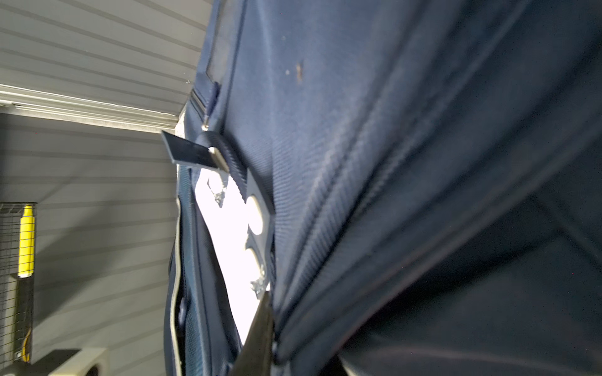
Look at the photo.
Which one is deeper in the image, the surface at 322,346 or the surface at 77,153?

the surface at 77,153

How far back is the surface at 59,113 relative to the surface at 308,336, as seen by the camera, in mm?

~442 mm

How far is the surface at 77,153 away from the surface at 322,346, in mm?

~725 mm

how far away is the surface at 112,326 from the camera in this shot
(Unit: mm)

~520 mm

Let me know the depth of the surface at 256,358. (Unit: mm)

~62 mm

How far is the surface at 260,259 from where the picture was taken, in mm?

~118 mm

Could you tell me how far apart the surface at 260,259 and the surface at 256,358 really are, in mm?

~56 mm

